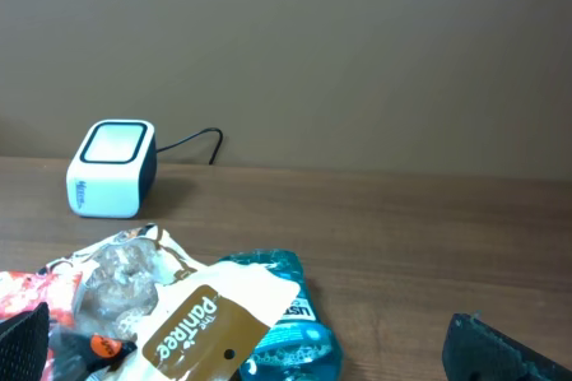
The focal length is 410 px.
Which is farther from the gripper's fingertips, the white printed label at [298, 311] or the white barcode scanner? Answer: The white barcode scanner.
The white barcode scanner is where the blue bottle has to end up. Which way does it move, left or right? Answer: Left.
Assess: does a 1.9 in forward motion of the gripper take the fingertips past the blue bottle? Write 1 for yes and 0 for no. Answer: 0
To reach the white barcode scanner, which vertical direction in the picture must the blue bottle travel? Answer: Up.
